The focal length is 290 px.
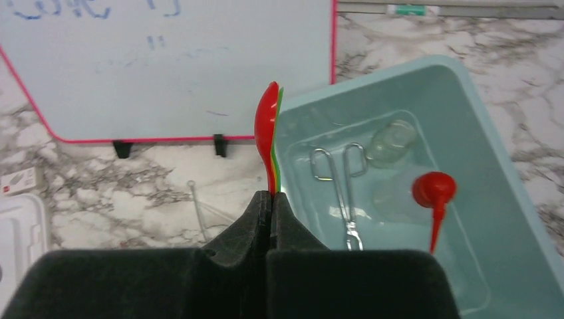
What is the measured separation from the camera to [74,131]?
0.42 meters

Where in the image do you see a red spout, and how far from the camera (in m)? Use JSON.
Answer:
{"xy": [432, 193], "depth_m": 0.262}

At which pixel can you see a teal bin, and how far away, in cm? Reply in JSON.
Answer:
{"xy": [374, 77], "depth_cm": 28.7}

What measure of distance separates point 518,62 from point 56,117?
2.246 ft

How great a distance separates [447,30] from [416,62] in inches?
9.25

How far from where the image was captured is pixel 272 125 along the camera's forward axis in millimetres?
132

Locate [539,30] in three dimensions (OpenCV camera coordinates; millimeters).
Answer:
(394, -202, 440)

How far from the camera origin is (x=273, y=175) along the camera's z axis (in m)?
0.14

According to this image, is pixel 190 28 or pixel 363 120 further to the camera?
pixel 363 120

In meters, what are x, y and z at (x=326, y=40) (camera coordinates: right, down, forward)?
(0.048, -0.136, 0.322)

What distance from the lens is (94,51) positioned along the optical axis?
349 millimetres

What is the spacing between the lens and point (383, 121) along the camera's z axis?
1.286 ft

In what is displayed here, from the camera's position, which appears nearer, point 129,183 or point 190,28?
point 190,28

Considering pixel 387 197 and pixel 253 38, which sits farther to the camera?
pixel 387 197

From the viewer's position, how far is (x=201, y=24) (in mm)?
323

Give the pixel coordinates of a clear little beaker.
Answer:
(392, 140)

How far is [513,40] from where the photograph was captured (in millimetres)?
439

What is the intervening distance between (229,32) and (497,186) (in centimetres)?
32.1

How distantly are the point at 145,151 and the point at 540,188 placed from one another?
0.57 m

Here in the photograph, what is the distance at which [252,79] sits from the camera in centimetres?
35.5
